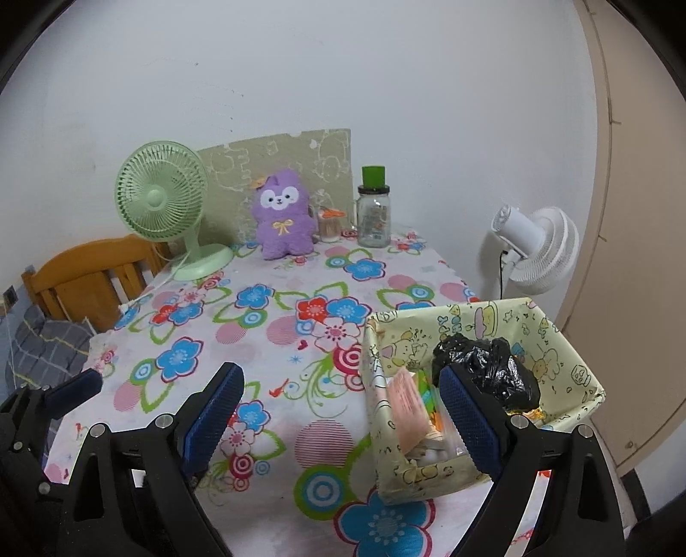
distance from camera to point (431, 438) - 7.4 inches
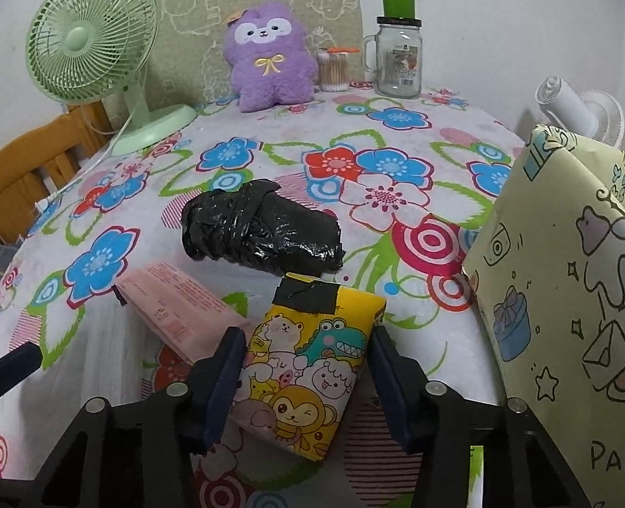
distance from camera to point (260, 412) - 3.7 inches
